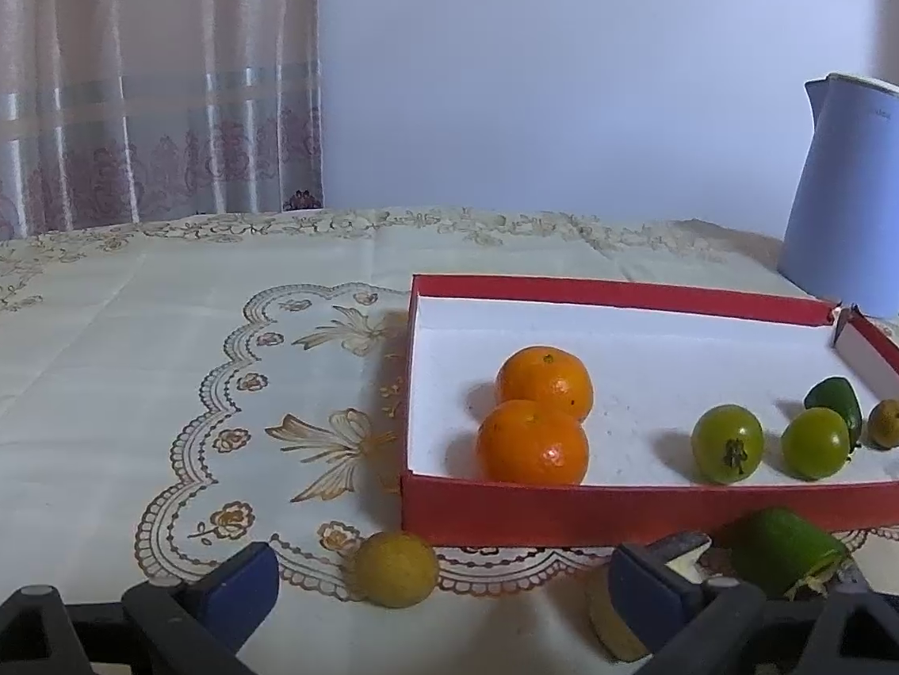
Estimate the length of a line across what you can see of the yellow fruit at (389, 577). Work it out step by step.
Physical span ≈ 2.4 cm
Endpoints: (389, 532), (389, 608)
Apparent span = 608 - 532 = 76 px
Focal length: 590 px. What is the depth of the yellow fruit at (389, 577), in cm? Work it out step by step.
Depth = focal length · physical span / apparent span = 590 · 2.4 / 76 = 18.6 cm
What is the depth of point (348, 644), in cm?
17.2
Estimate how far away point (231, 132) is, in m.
1.033
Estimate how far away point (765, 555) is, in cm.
18.3
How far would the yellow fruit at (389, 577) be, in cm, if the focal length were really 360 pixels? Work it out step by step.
Depth = focal length · physical span / apparent span = 360 · 2.4 / 76 = 11.4 cm
